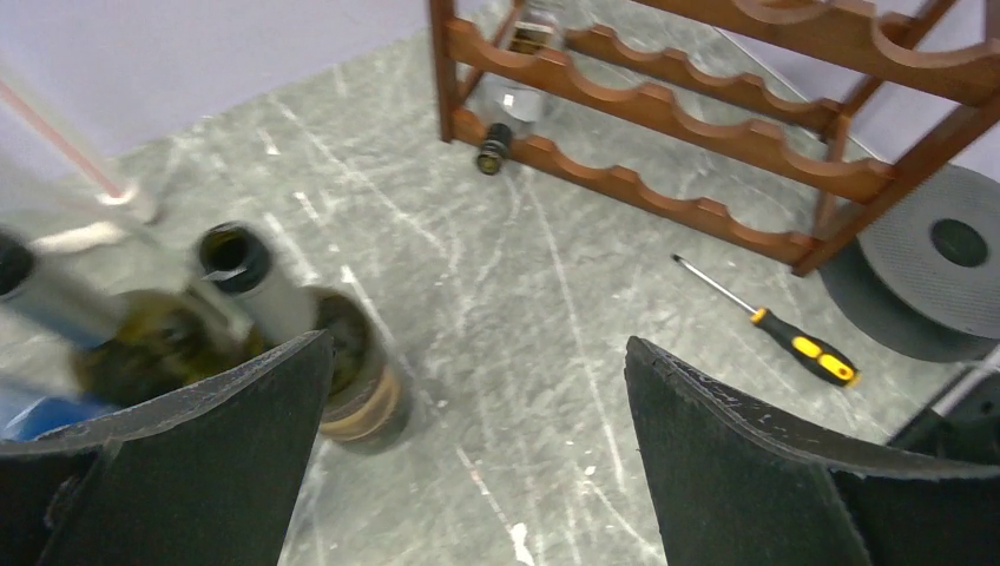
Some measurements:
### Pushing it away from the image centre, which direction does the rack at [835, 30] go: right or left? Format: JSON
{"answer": "right"}

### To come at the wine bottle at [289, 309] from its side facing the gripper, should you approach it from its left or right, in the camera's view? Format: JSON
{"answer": "right"}

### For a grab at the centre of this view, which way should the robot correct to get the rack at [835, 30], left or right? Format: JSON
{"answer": "right"}

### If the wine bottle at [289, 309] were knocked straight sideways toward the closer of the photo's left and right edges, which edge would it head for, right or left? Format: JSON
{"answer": "left"}

